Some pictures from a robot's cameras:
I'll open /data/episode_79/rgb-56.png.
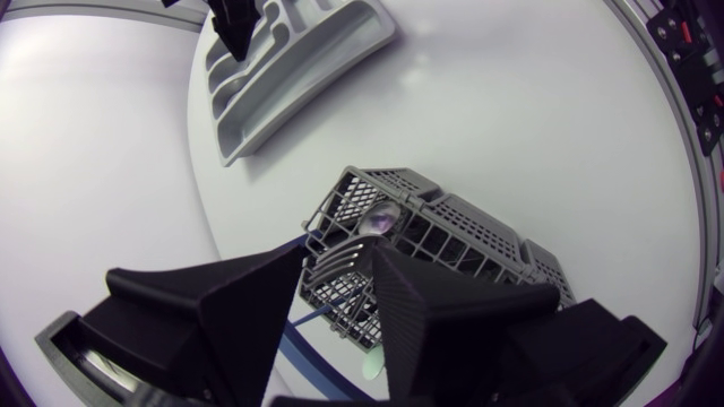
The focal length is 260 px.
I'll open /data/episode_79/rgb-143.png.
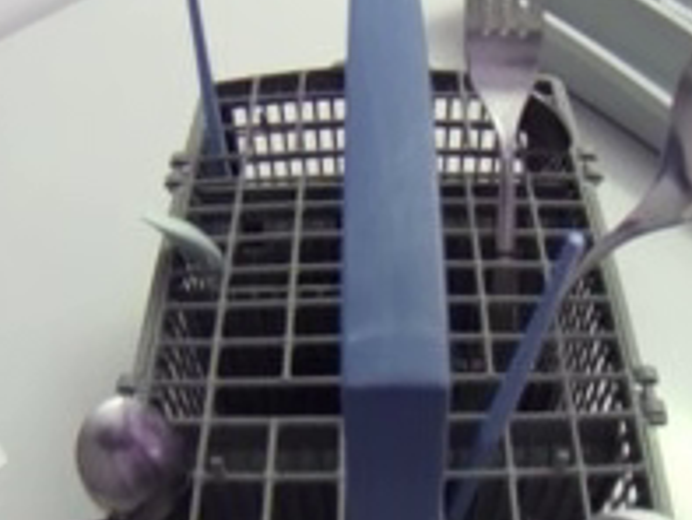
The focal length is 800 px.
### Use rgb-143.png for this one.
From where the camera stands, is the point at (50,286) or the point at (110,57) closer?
the point at (50,286)

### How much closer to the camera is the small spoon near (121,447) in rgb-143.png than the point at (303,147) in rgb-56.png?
6.8 inches

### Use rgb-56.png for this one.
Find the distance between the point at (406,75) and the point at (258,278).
11.2 inches

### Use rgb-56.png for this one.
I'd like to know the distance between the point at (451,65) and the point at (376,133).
5.0 inches

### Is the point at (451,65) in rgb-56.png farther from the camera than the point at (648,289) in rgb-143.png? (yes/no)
no

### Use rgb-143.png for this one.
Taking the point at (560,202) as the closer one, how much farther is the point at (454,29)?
11.9 inches

